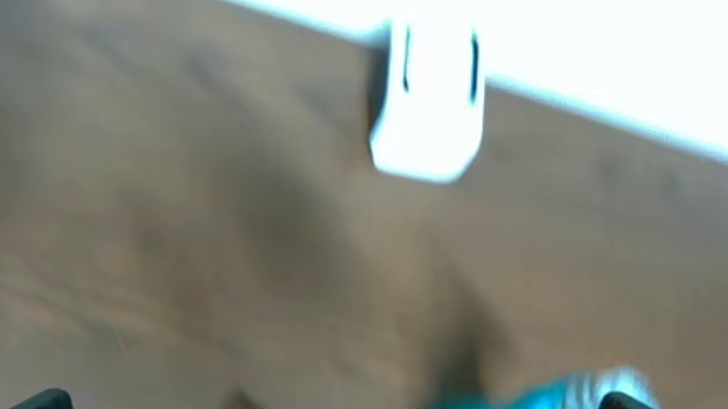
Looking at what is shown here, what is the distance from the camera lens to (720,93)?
62.9 cm

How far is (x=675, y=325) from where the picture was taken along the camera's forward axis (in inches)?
21.11

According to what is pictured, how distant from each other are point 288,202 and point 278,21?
20.2cm

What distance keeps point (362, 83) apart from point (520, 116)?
18.0cm

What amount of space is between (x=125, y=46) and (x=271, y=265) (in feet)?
0.752

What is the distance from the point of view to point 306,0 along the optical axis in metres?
0.542

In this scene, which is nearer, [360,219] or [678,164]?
[360,219]

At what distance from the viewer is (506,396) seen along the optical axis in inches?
17.01

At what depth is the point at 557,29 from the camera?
563 mm

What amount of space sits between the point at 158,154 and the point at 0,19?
0.172 m

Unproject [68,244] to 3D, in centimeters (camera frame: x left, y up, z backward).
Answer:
(20.5, -2.8, -36.3)

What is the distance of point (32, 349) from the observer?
1.066 ft

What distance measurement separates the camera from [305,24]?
54.7 centimetres

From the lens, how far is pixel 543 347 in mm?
467

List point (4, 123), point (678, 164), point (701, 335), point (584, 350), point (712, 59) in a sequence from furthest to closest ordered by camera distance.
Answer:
1. point (678, 164)
2. point (712, 59)
3. point (701, 335)
4. point (584, 350)
5. point (4, 123)

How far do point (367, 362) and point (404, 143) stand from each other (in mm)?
185

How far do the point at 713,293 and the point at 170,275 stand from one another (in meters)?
0.537

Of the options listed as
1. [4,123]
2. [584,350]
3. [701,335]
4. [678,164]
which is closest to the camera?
[4,123]

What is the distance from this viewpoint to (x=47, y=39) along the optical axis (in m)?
0.434

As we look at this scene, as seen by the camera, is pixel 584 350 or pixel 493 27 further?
pixel 493 27

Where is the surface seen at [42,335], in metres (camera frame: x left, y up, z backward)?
(0.205, -0.083, -0.331)

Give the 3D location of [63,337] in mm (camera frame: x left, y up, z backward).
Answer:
(194, -85, -335)
